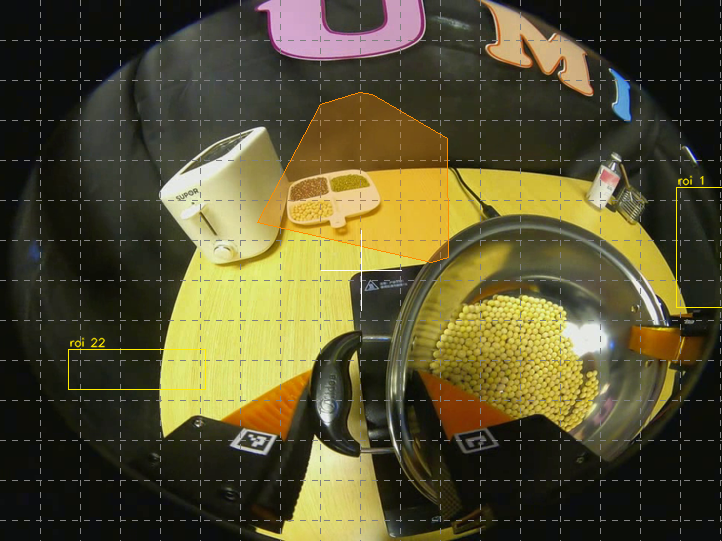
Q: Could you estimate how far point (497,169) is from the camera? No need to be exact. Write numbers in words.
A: four hundred sixty-eight millimetres
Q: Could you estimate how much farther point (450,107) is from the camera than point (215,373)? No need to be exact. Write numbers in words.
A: one hundred twenty-one millimetres
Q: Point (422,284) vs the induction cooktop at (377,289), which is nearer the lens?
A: point (422,284)
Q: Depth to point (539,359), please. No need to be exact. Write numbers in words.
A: one hundred forty-nine millimetres
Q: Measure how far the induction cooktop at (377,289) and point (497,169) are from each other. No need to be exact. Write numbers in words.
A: four hundred ninety-eight millimetres
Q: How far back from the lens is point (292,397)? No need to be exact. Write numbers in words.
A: one hundred six millimetres
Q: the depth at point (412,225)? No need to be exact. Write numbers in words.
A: three hundred fifty-two millimetres
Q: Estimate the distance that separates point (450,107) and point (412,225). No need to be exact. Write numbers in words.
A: two hundred ninety-three millimetres
